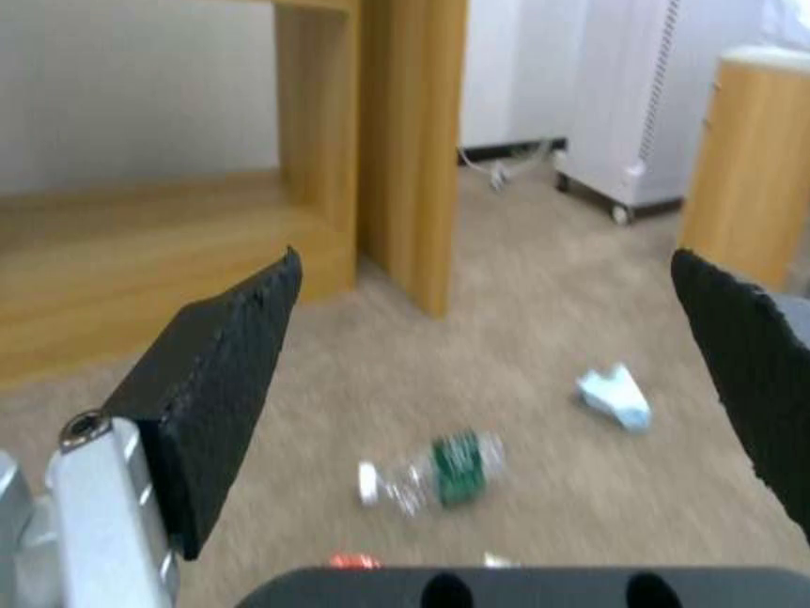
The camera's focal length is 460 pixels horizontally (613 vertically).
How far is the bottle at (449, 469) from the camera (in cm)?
44.8
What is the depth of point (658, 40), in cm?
103.8
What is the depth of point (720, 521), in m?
0.475
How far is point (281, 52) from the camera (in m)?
0.863
